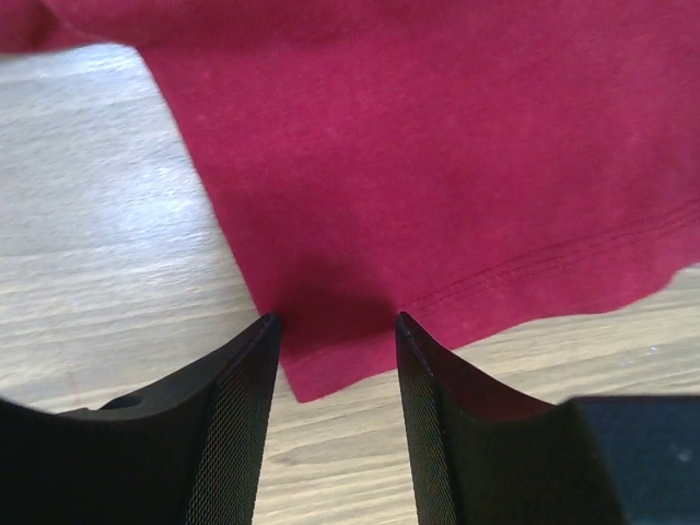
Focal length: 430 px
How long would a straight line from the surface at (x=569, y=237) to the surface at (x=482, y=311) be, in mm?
Somewhere around 40 mm.
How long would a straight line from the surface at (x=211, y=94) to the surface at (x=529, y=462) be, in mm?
Somewhere around 112 mm.
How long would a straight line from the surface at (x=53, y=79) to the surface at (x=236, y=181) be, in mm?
Somewhere around 51 mm.
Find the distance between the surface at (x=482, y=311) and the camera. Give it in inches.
It's 6.2 in away.
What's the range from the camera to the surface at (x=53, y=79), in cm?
Roughly 10.8 cm from the viewpoint.
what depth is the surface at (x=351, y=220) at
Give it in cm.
13.8 cm from the camera.
